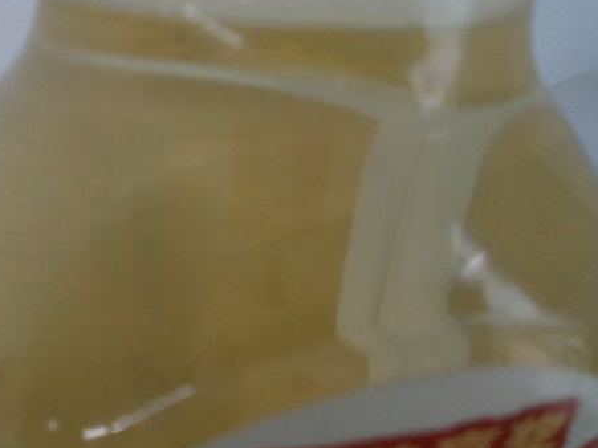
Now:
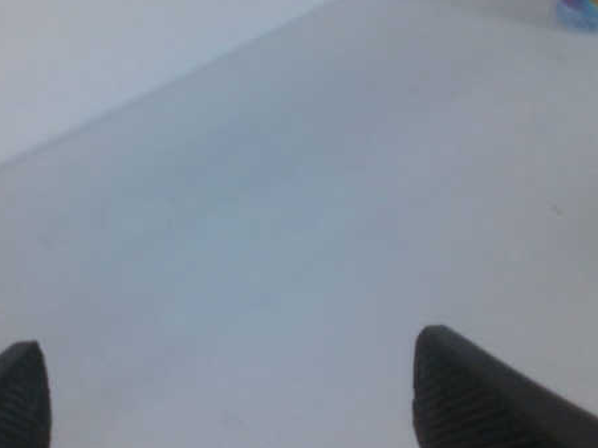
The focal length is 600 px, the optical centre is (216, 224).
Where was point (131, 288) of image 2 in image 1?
out of view
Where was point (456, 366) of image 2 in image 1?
on the gripper
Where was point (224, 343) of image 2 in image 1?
out of view
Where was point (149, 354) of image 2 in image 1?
out of view
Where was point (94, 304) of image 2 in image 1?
out of view
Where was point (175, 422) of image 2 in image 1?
out of view
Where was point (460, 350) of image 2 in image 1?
on the gripper
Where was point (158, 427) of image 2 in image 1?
out of view
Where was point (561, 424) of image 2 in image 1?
on the gripper
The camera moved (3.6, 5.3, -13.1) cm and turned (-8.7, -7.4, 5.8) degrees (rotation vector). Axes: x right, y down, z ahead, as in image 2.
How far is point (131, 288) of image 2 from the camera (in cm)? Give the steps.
Same point in image 1: out of view, so can't triangulate
Estimated depth ≈ 49.8 cm
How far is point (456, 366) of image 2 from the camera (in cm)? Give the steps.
Same point in image 1: it moves with the camera, so can't triangulate
Estimated depth ≈ 9.9 cm
